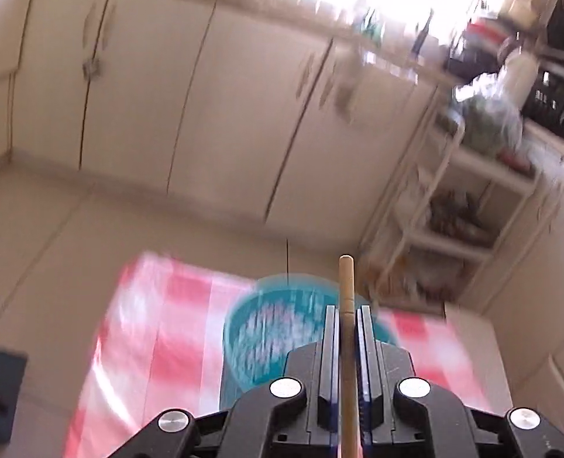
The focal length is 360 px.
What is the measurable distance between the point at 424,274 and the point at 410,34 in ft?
3.636

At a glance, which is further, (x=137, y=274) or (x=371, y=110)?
(x=371, y=110)

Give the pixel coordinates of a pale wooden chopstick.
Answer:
[347,373]

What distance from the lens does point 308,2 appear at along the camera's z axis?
1362 mm

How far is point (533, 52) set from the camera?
0.990m

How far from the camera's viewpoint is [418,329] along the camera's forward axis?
20.18 inches

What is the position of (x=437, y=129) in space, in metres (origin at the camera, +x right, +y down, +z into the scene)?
(0.458, -0.300, 0.978)

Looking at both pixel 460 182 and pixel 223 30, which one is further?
pixel 460 182

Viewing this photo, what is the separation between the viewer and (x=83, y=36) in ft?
3.041

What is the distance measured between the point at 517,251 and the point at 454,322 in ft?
1.273

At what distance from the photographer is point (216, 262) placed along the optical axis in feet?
3.826

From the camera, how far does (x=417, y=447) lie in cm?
6.1

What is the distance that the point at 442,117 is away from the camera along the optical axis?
95.7 centimetres

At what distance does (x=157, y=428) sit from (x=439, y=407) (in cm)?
6.1

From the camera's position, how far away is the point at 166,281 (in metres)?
0.444

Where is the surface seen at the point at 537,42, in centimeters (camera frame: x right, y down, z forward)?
(105.7, -81.9, 110.0)

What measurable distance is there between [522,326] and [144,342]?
1.025 meters

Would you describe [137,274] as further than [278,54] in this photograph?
No
